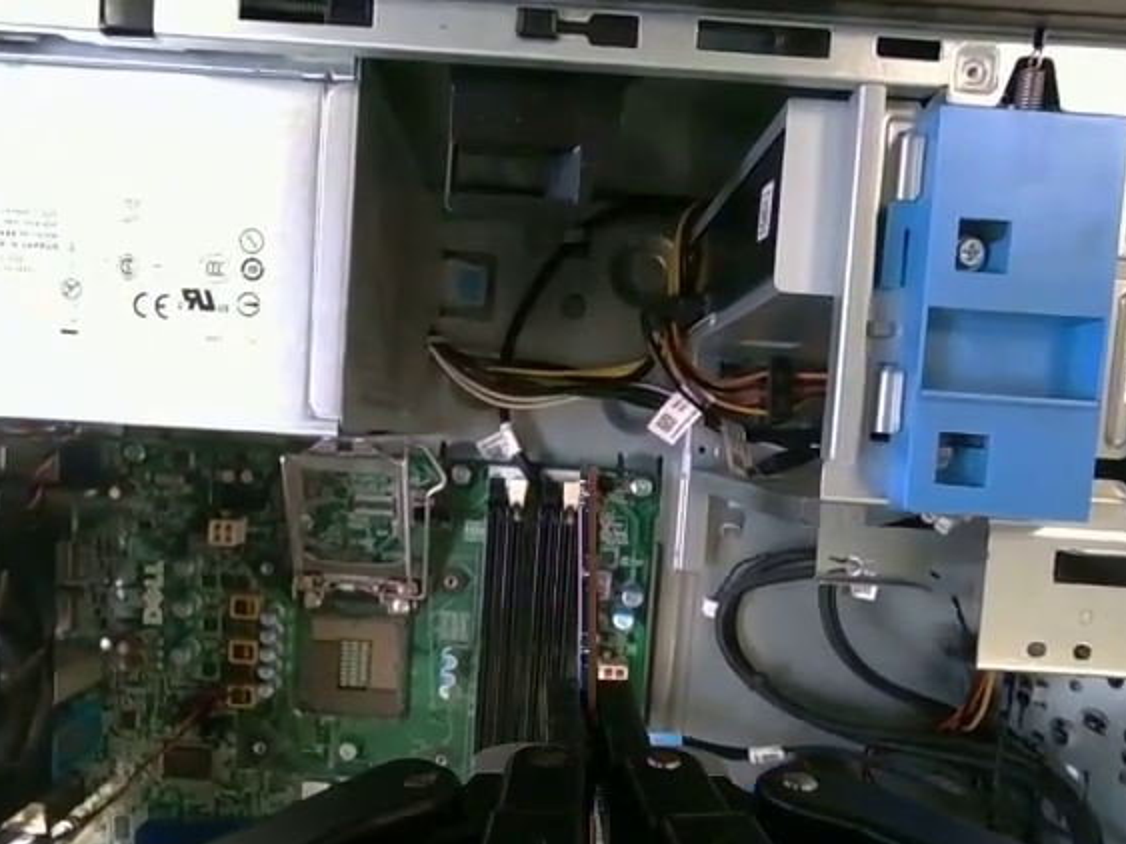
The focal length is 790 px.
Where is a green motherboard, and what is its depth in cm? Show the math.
Pixel: (289, 609)
Edge pixels: (106, 667), (540, 675)
Size in pixels = √((540 − 106)² + (675 − 667)²) = 434 px
Actual size ≈ 17.7 cm
Depth = focal length × actual size ÷ size in pixels = 790 × 17.7 ÷ 434 = 32.2 cm
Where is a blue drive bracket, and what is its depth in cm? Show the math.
Pixel: (1001, 259)
Edge pixels: (974, 514), (1013, 110)
Size in pixels = √((1013 − 974)² + (514 − 110)²) = 406 px
Actual size ≈ 8.1 cm
Depth = focal length × actual size ÷ size in pixels = 790 × 8.1 ÷ 406 = 15.8 cm
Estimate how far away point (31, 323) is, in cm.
17.1
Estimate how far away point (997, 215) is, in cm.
15.7
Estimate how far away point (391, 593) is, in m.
0.315
